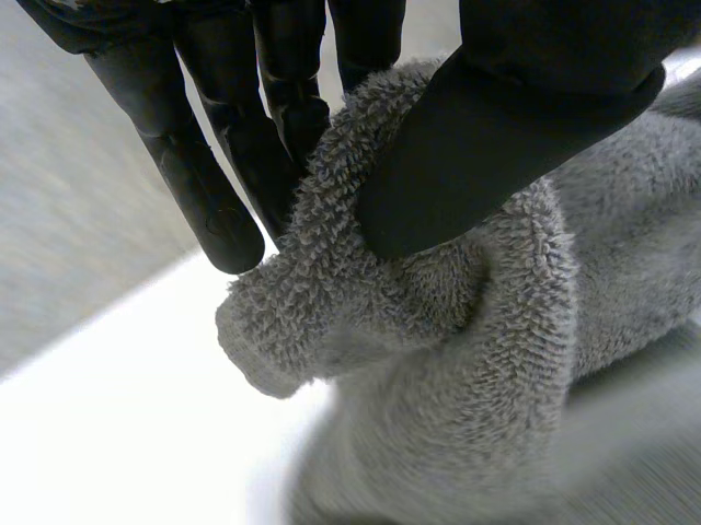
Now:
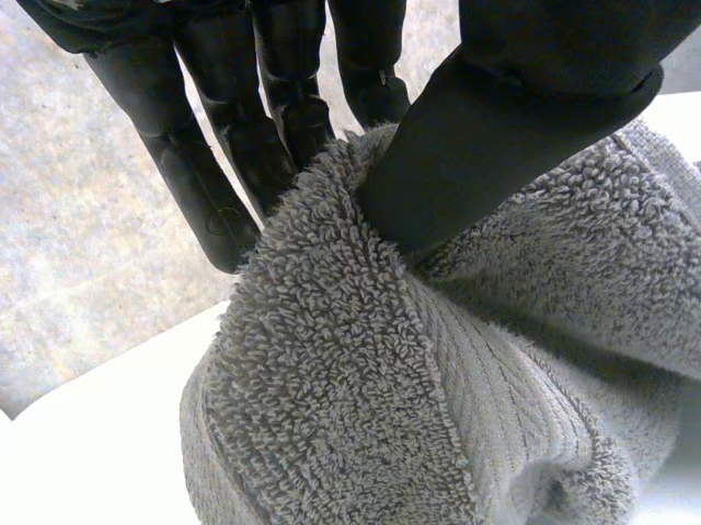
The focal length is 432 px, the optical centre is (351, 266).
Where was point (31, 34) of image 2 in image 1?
out of view
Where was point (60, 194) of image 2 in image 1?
out of view
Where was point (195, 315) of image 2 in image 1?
[6, 374]
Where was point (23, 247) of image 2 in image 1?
out of view
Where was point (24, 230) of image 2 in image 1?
out of view
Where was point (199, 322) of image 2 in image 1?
[11, 381]
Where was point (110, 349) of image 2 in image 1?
out of view
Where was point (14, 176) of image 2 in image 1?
out of view
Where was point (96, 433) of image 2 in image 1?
out of view
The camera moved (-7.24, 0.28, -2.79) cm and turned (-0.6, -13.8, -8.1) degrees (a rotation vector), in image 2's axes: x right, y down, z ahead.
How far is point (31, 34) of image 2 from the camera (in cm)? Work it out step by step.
Match in image 1: out of view, so can't triangulate
Depth by eye ≈ 51.7 cm
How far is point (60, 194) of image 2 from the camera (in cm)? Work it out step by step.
Match in image 1: out of view, so can't triangulate
Depth by eye ≈ 57.0 cm
